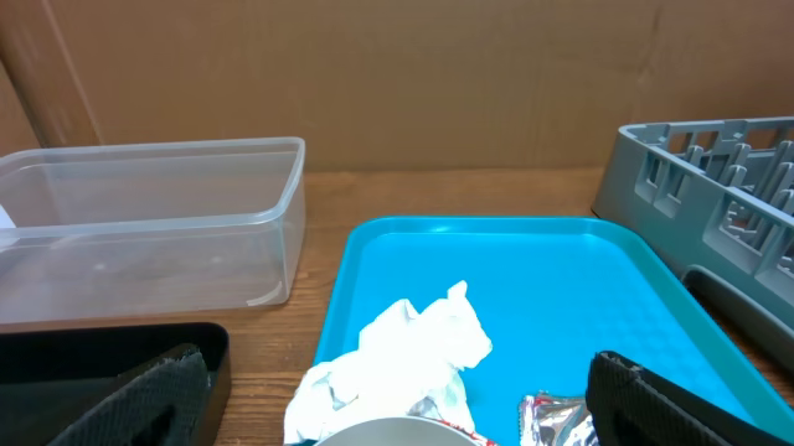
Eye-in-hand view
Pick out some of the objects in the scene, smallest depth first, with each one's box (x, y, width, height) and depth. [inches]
white crumpled tissue: [284, 281, 207, 164]; 9.6 in
silver foil wrapper: [520, 391, 79, 55]; 10.0 in
black plastic tray: [0, 323, 231, 122]; 11.4 in
clear plastic container: [0, 138, 305, 185]; 11.6 in
gray dish rack: [593, 118, 201, 252]; 13.1 in
blue plastic tray: [315, 217, 479, 229]; 14.3 in

